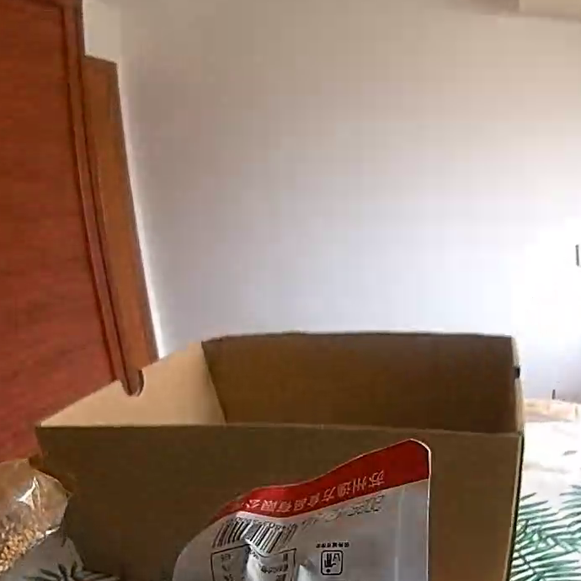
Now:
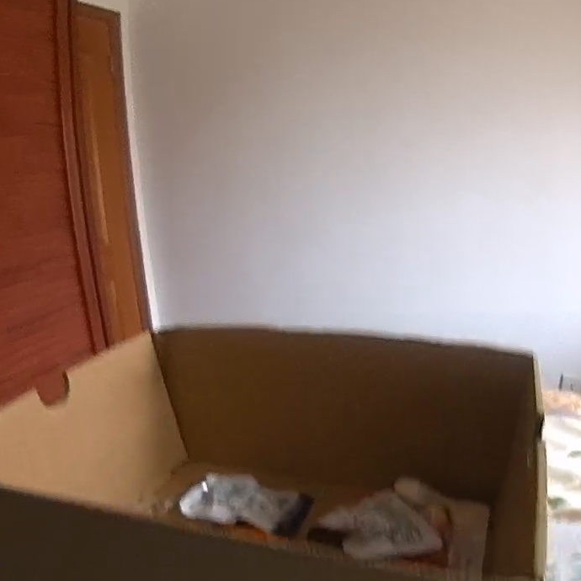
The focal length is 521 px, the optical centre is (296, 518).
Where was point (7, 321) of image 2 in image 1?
[36, 354]
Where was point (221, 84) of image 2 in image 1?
[216, 130]
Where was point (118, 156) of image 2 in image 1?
[121, 202]
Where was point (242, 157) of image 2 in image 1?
[240, 200]
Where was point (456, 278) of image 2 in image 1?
[448, 304]
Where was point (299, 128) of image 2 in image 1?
[292, 169]
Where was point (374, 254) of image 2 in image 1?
[369, 286]
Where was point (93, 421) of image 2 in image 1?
[162, 409]
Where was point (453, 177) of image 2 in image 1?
[439, 208]
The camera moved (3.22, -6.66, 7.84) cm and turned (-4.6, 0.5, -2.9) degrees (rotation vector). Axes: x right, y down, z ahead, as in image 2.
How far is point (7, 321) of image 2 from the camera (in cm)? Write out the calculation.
Match in image 1: (36, 354)
Lens distortion: too large to triangulate
Depth by eye ≈ 92.0 cm
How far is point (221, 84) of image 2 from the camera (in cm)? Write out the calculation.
Match in image 1: (216, 130)
Lens distortion: too large to triangulate
Depth by eye ≈ 150.2 cm
